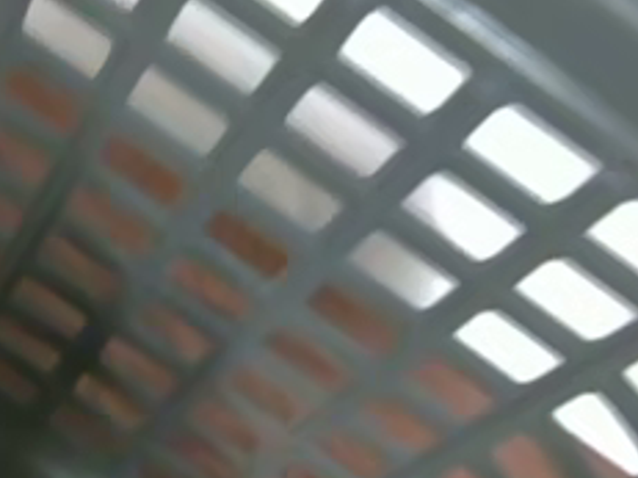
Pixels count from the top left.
depth of pixel <539, 316> 23.9 centimetres.
depth of pixel <352, 457> 28.4 centimetres.
depth of pixel <426, 178> 22.4 centimetres.
depth of pixel <87, 415> 30.7 centimetres.
depth of pixel <37, 214> 25.5 centimetres.
depth of pixel <1, 59> 22.2 centimetres.
From the camera, how far is pixel <6, 402>? 31.0 centimetres.
